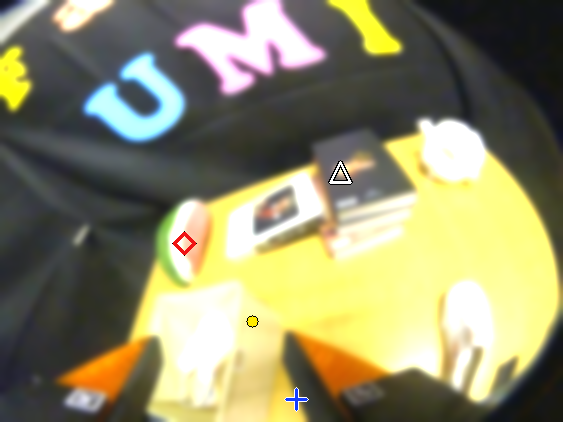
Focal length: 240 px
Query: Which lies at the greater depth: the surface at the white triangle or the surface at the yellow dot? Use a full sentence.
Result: Of the surface at the white triangle and the surface at the yellow dot, the one farther from the camera is the surface at the white triangle.
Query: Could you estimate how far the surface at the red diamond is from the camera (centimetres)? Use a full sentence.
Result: From the lens, the surface at the red diamond is about 59.1 centimetres away.
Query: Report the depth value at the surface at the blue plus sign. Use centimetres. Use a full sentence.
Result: The z-distance from the camera to the surface at the blue plus sign is 29.9 centimetres.
